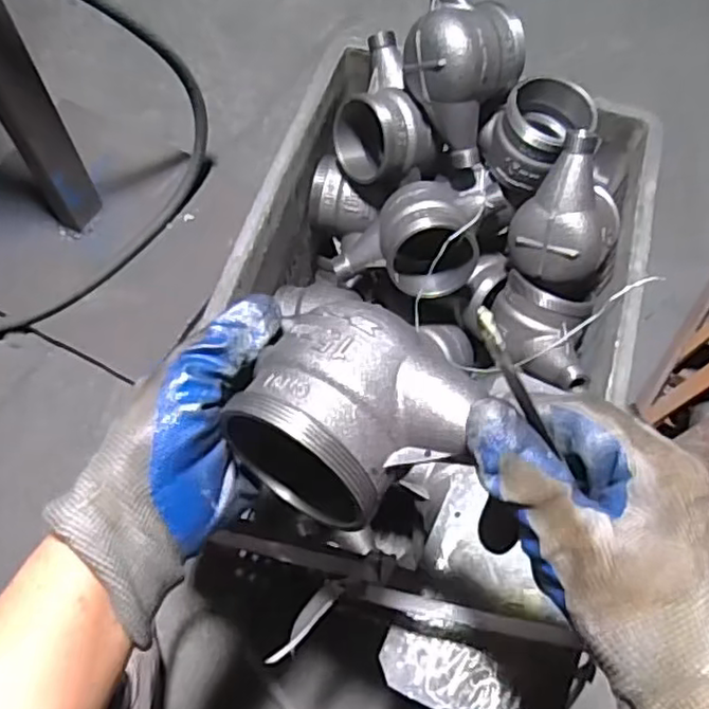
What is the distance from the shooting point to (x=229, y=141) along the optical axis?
3.046 feet

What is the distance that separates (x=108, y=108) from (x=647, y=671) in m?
0.930

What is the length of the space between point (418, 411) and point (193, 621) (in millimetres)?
530

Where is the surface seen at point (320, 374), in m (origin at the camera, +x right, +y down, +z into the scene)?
(-0.014, 0.008, 0.282)

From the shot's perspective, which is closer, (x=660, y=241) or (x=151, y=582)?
(x=151, y=582)

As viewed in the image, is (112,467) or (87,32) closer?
(112,467)

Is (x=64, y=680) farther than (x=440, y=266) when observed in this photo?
No

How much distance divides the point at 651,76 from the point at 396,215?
2.110 ft

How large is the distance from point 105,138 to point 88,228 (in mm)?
125

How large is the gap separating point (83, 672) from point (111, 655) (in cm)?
1.4

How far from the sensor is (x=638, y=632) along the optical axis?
240 millimetres

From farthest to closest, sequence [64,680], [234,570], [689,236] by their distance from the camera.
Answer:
[689,236] > [234,570] > [64,680]

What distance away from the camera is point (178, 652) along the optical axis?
69.6cm

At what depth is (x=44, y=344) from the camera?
82.1 cm

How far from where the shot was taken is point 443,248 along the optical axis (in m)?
0.576

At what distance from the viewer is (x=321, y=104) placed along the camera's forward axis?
0.635 metres

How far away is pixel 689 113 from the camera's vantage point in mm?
991

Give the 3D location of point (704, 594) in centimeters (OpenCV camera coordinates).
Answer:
(12.3, 8.4, 24.4)

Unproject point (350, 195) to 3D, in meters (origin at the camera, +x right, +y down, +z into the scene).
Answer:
(-0.004, -0.154, 0.672)

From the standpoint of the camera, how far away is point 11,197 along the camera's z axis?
2.891 ft

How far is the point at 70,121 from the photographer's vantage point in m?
0.898

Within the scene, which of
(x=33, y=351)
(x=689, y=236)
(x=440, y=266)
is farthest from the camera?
(x=689, y=236)

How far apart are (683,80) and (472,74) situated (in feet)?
2.060
